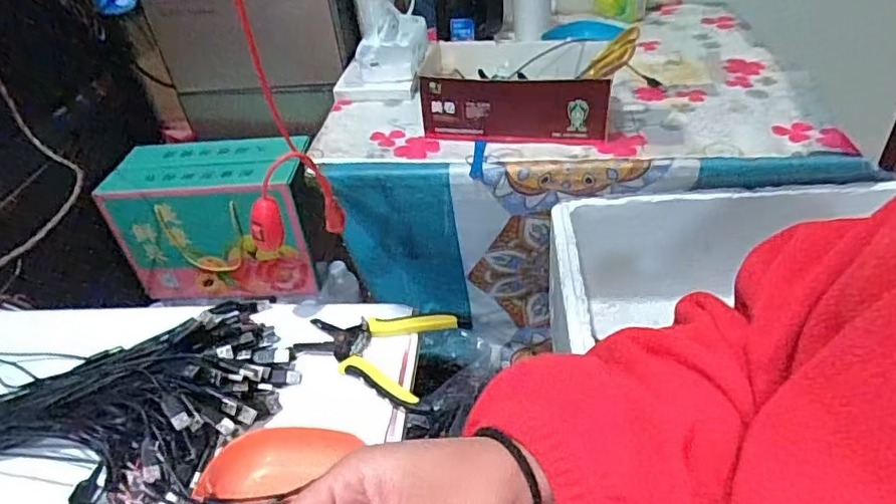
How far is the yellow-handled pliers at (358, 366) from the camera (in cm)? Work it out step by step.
Opposite edges: (310, 320), (469, 321)
Real size across the view: about 15.3 cm
Size in the image = sqrt((469 - 310)^2 + (321 - 320)^2) = 159 px
Focal length: about 590 px
Depth = focal length * real size / size in the image = 590 * 15.3 / 159 = 56.8 cm
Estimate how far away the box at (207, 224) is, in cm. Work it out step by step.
Opposite edges: (102, 215), (299, 217)
Real size across the view: about 35.5 cm
Size in the image = sqrt((299 - 102)^2 + (217 - 215)^2) = 197 px
Depth = focal length * real size / size in the image = 590 * 35.5 / 197 = 106.3 cm
